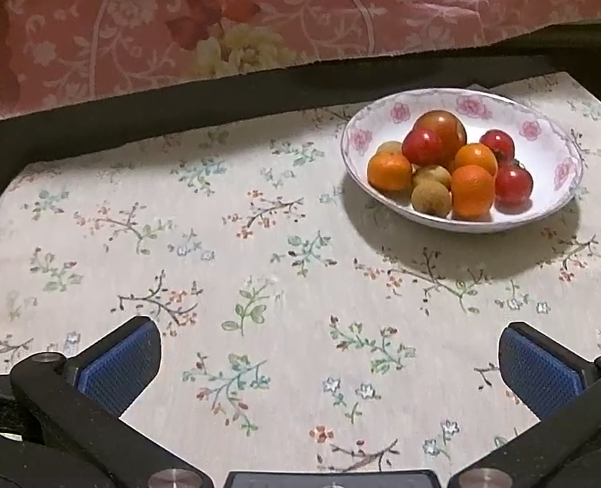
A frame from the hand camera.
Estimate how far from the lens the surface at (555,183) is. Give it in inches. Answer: Looking through the camera, the surface at (555,183) is about 14.0 in away.
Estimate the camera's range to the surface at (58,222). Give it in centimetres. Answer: The surface at (58,222) has a depth from the camera of 37.7 cm.
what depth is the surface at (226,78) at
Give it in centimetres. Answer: The surface at (226,78) sits 43.7 cm from the camera.
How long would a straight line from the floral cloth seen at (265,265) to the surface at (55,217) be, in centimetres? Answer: The straight-line distance between the floral cloth seen at (265,265) and the surface at (55,217) is 17.7 cm.
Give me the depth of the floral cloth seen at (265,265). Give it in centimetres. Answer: The z-distance from the camera to the floral cloth seen at (265,265) is 34.0 cm.
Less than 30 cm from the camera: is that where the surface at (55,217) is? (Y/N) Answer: N
